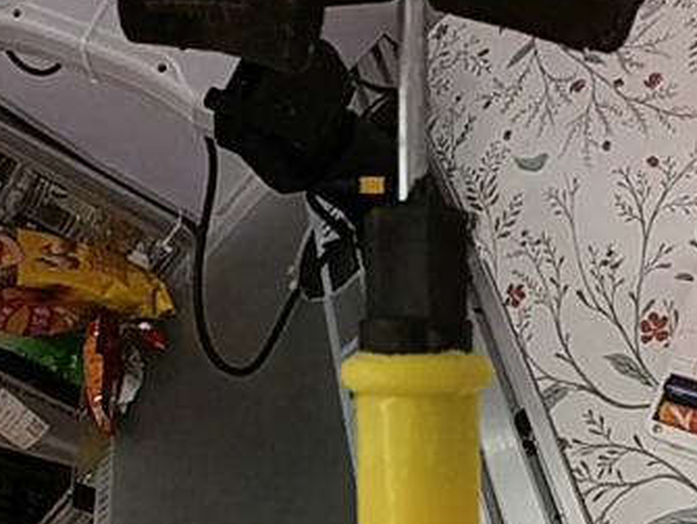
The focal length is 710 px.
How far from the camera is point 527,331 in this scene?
36.2 centimetres

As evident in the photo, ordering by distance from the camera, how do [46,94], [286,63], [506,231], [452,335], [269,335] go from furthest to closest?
[46,94] → [269,335] → [506,231] → [286,63] → [452,335]

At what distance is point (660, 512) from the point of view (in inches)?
10.14

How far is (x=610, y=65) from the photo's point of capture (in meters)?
0.41

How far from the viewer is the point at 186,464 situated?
0.57m

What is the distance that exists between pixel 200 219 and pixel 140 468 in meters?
0.26

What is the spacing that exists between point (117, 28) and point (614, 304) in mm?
330

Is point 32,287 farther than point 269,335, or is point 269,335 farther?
point 32,287

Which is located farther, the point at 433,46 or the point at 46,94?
the point at 46,94

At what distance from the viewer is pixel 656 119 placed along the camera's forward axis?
360 mm

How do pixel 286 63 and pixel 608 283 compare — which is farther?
pixel 608 283

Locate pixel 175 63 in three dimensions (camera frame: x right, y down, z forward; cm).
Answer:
(-10.6, -12.1, 41.5)

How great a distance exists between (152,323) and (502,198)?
17.26 inches

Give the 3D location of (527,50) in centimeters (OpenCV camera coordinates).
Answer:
(12.5, -15.2, 48.2)

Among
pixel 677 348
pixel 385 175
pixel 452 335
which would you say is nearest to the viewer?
pixel 452 335

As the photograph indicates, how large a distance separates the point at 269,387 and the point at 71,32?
287 mm

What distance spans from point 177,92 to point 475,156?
0.648ft

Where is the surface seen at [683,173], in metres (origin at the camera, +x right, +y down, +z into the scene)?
(0.167, -0.047, 0.329)

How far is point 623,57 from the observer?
1.321ft

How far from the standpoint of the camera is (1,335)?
2.484 feet

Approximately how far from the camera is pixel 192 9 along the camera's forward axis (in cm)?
13.1

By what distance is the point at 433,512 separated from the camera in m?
0.08

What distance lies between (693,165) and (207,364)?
0.44 m
